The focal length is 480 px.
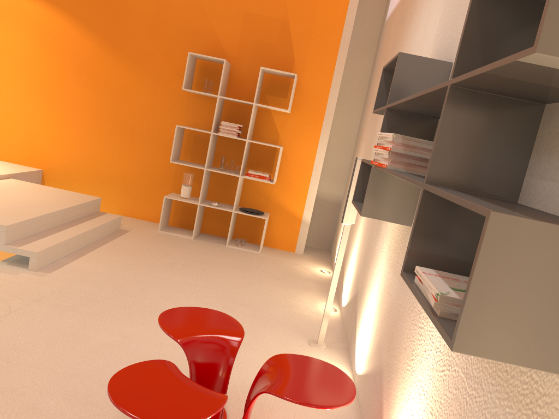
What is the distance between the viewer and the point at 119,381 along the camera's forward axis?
1.64 m

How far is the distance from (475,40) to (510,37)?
87 millimetres

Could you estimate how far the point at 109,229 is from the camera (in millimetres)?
4948

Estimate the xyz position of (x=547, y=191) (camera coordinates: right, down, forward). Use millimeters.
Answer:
(639, -44, 1154)

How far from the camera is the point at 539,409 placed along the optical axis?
39.4 inches

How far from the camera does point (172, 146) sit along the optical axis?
5.72 metres

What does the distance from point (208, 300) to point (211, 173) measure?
2.31m

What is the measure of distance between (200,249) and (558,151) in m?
4.29

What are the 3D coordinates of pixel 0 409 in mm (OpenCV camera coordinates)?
(-1179, 848, 2047)

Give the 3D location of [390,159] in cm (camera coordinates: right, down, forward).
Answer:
(45, -20, 198)

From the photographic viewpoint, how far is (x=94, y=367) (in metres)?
2.50

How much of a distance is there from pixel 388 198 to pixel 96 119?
443 centimetres

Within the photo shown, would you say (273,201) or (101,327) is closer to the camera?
(101,327)

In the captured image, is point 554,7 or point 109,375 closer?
point 554,7

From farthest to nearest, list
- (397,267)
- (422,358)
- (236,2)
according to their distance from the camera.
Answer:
(236,2) > (397,267) > (422,358)

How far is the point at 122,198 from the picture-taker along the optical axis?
19.2 ft

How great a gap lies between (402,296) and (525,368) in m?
1.17

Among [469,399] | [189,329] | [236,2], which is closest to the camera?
[469,399]

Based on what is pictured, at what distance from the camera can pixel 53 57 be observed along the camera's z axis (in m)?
5.64

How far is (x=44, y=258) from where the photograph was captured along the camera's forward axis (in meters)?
3.71

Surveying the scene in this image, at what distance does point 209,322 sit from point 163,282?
5.81 ft

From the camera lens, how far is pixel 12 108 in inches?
227

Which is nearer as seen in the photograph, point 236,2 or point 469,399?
point 469,399
